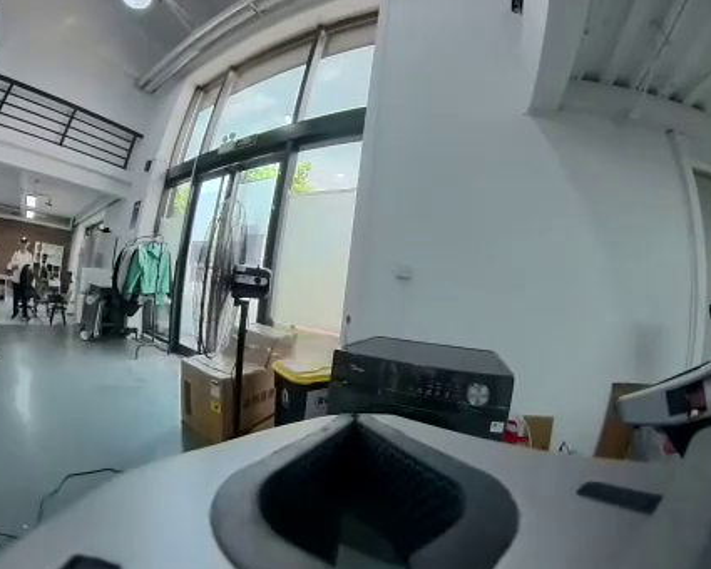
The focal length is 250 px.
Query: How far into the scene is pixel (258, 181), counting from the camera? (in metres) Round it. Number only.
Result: 2.42
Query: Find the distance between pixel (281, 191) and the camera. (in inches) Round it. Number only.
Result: 88
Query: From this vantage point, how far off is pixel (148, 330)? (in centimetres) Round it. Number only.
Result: 296
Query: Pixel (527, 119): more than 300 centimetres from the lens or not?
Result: No.
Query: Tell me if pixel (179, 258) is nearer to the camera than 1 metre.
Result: No.
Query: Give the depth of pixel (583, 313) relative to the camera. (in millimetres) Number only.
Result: 1120
